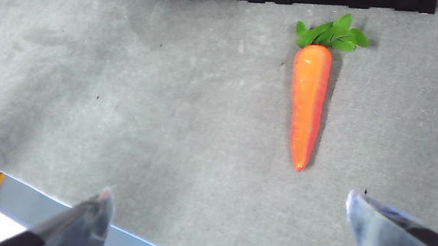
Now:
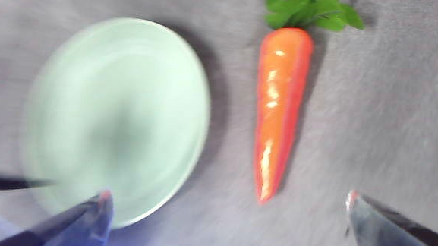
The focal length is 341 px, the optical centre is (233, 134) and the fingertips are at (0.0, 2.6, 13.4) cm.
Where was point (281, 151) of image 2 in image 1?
[310, 133]
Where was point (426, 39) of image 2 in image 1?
[416, 54]
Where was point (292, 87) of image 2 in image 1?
[318, 86]
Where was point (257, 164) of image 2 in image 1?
[292, 142]
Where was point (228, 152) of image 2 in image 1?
[267, 140]
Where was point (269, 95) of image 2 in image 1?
[301, 92]
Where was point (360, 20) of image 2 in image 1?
[367, 41]
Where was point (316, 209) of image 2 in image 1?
[340, 178]
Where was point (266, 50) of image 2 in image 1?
[297, 61]
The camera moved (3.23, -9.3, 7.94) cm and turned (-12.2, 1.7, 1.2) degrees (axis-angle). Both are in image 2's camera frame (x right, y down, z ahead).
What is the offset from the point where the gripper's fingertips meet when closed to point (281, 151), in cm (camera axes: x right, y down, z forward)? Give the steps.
Match in image 1: (310, 133)
Lens distortion: small
Without the rotation = (310, 133) rotated by (12.2, -1.7, -1.2) degrees = (300, 58)
Disparity in y = 58 - 151 = -93 px
Pixels from centre = 58 - 134 = -76 px
Depth = (focal length × move down - pixels from centre × move ahead) / disparity = (341 × (-9.3) - (-76) × 7.94) / (-93) = (-3171.3 - (-603.44)) / (-93) = -2567.86 / (-93) = 27.6 cm
Right of the camera = (x - centre x) × depth / focal length = (281 - 233) × 27.6 / 341 = 3.9 cm
Down from the camera = (y - centre y) × depth / focal length = (151 - 134) × 27.6 / 341 = 1.4 cm
From the fingertips = (right, down, depth) - fingertips = (3.9, 1.4, 27.6) - (0.0, 2.6, 13.4) = (3.9, -1.2, 14.2) cm
Between the fingers? no
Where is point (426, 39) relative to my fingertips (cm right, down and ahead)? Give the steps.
Match in image 1: (416, 54)
Lens distortion: small
Without the rotation = (416, 54) rotated by (12.2, -1.7, -1.2) degrees = (414, -30)
Disparity in y = -30 - 39 = -69 px
Pixels from centre = -30 - 134 = -164 px
Depth = (focal length × move down - pixels from centre × move ahead) / disparity = (341 × (-9.3) - (-164) × 7.94) / (-69) = (-3171.3 - (-1302.16)) / (-69) = -1869.14 / (-69) = 27.1 cm
Right of the camera = (x - centre x) × depth / focal length = (426 - 233) × 27.1 / 341 = 15.3 cm
Down from the camera = (y - centre y) × depth / focal length = (39 - 134) × 27.1 / 341 = -7.5 cm
From the fingertips = (right, down, depth) - fingertips = (15.3, -7.5, 27.1) - (0.0, 2.6, 13.4) = (15.3, -10.1, 13.7) cm
Between the fingers? no
